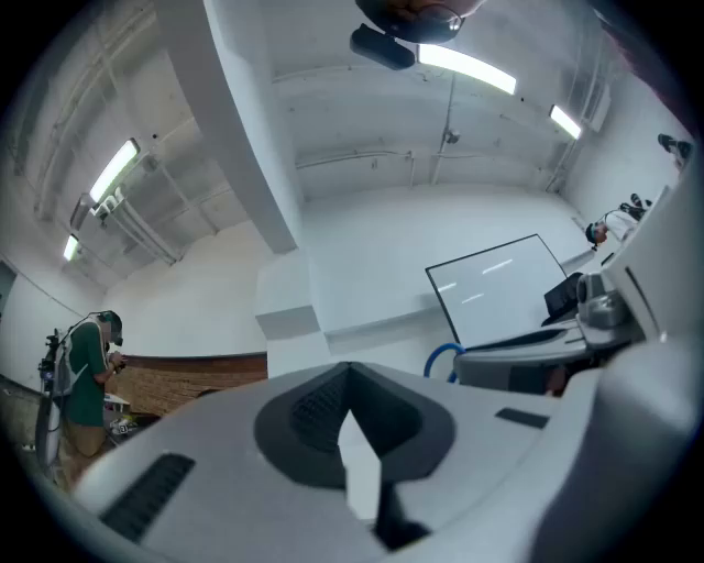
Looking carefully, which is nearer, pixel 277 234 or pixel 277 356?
pixel 277 356

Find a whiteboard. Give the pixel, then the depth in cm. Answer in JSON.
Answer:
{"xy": [495, 280], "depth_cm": 98.1}

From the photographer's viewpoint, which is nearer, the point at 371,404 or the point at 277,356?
the point at 371,404

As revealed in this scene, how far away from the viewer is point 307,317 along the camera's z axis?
3.347 ft

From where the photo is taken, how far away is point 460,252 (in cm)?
136.3

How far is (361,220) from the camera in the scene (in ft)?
5.379

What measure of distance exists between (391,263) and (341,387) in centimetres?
130.6

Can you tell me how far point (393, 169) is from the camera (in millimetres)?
1765

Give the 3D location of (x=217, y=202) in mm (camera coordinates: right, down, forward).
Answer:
(-1624, -950, 1561)

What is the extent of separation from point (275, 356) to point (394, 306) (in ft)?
2.903

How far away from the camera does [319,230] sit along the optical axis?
1.606 metres

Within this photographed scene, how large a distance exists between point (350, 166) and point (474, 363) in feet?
6.830

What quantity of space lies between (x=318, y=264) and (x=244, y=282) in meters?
0.734

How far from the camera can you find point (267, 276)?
1138 mm

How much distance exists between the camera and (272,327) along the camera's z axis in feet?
3.345

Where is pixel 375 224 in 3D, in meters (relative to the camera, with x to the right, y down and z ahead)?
(0.236, -0.566, 1.595)

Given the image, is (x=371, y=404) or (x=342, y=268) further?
(x=342, y=268)

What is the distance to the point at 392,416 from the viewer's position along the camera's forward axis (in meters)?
0.067
